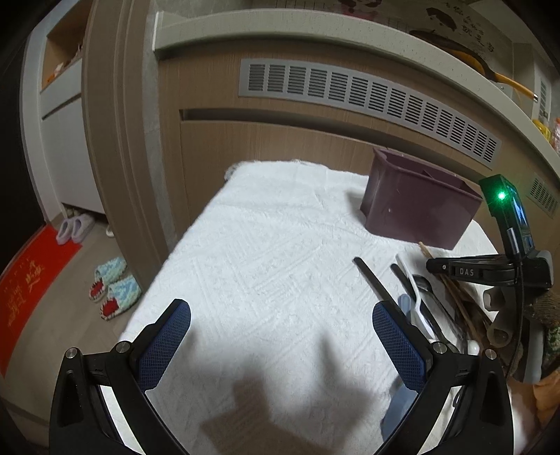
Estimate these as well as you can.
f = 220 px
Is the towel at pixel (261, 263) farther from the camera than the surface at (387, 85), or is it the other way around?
The more distant is the surface at (387, 85).

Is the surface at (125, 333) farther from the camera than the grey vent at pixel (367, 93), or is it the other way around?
The more distant is the grey vent at pixel (367, 93).

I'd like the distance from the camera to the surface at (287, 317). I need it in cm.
That's 17.8 cm.

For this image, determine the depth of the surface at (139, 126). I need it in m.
I'd estimate 0.329 m.

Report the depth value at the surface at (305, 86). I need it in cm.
31.8 cm, roughly.

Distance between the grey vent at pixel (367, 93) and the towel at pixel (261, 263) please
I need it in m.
About 0.342 m apart.

